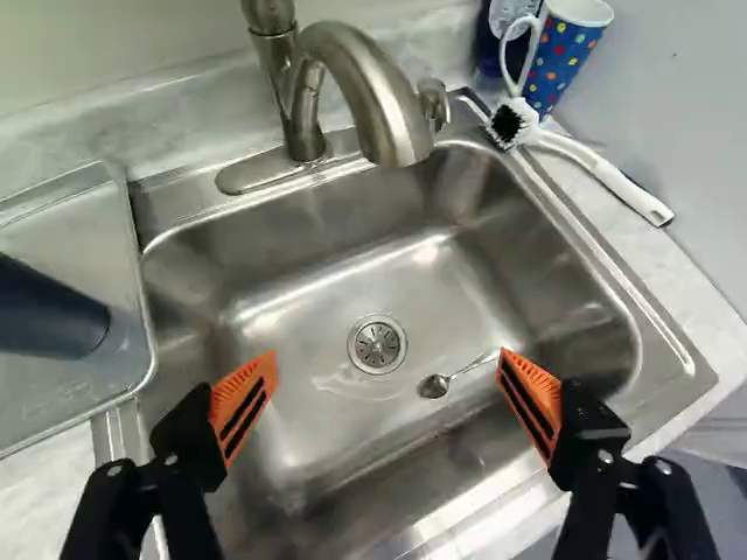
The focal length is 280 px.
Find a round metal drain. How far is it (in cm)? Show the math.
Pixel: (377, 343)
Edges: (377, 315), (377, 375)
Apparent span = 375 - 315 = 60 px
True span ~ 10.7 cm
Depth = focal length * true span / apparent span = 280 * 10.7 / 60 = 49.9 cm
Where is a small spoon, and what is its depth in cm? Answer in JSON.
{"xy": [434, 385], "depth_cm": 47.5}
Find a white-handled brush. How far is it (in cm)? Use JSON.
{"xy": [511, 127], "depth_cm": 39.9}
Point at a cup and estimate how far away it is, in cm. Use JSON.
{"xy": [569, 28], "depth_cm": 32.6}
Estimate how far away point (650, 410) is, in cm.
29.4
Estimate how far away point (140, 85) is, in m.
0.323
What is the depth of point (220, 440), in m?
0.120
